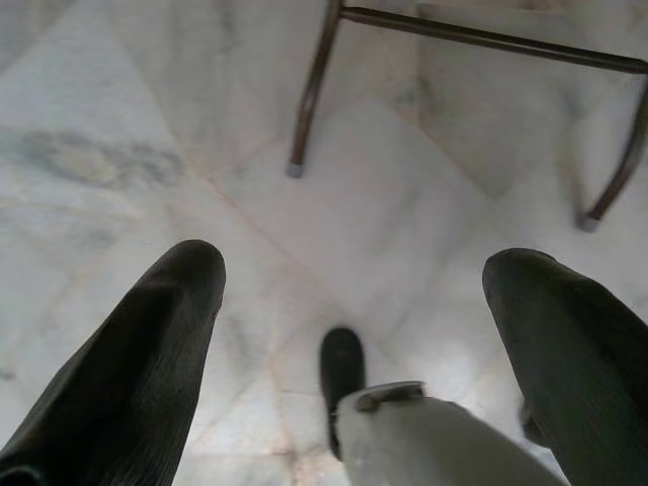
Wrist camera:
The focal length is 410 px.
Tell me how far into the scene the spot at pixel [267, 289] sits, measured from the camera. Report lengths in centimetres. 63.3 centimeters
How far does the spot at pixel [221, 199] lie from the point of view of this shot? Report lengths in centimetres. 63.9 centimeters
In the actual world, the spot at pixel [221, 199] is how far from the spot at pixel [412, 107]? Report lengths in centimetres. 33.4 centimeters
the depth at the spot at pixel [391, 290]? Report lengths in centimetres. 63.6 centimeters
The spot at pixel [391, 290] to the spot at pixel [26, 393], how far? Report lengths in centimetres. 58.0 centimeters
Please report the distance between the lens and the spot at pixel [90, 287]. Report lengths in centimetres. 63.3 centimeters
